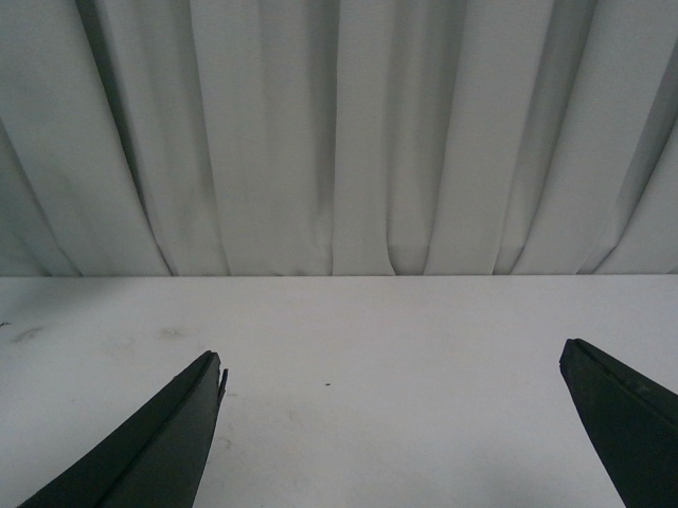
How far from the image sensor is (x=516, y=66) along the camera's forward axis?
1.382 ft

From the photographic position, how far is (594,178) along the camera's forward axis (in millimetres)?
496

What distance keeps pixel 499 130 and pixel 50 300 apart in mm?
609

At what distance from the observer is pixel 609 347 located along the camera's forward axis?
486mm

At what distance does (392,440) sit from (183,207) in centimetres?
36.1

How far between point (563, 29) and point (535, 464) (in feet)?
1.371

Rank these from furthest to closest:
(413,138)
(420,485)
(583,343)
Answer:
(413,138) > (420,485) > (583,343)

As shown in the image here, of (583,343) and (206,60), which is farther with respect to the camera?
(206,60)

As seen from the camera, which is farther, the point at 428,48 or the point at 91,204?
the point at 91,204

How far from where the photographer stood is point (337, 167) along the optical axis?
483mm

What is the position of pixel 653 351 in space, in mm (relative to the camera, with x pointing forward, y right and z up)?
(479, 360, -107)

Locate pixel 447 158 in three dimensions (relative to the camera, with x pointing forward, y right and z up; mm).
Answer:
(484, 124, 116)

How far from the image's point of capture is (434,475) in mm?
350

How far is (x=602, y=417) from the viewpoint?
0.284 feet

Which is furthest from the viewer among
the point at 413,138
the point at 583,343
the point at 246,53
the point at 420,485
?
the point at 413,138

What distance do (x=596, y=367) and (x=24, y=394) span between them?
0.522 metres

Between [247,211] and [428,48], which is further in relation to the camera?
[247,211]

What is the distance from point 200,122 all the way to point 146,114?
5.5 cm

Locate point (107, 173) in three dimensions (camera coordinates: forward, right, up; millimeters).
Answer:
(494, -273, 102)

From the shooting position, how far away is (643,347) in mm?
485

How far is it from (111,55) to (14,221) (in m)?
0.276

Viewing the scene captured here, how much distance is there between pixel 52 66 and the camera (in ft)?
1.393

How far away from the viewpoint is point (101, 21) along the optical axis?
1.365 ft
